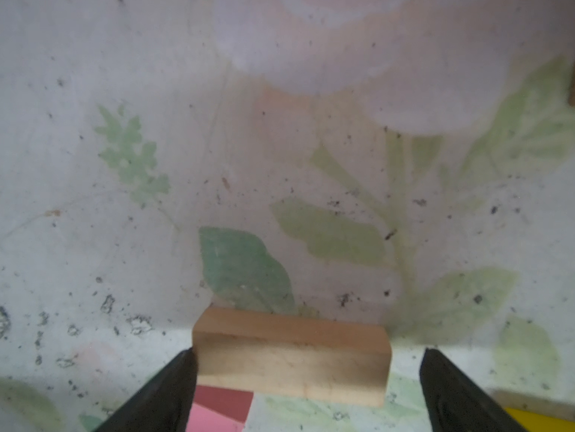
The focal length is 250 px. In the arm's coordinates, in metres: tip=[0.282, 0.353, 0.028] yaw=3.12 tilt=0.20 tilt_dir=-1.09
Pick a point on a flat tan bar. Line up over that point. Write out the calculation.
Flat tan bar: at (286, 333)
Where the gripper would land: (306, 363)
Offset right in the picture ≈ -0.008 m
Offset up in the picture ≈ 0.009 m
Picture right, in the arm's axes = (cos(yaw), sin(yaw)) = (cos(3.12), sin(3.12)) = (-1.000, 0.022)
Picture up, in the arm's axes = (-sin(yaw), cos(yaw)) = (-0.022, -1.000)
Move = offset right * picture right + offset up * picture up = -0.008 * (-1.000, 0.022) + 0.009 * (-0.022, -1.000) = (0.008, -0.009) m
New position = tip + move = (0.282, 0.353) + (0.008, -0.009) = (0.290, 0.344) m
Distance to move = sqrt(0.008^2 + (-0.009)^2) = 0.012 m
Lined up to begin with (within 0.02 m)? 0.012 < 0.02, so yes
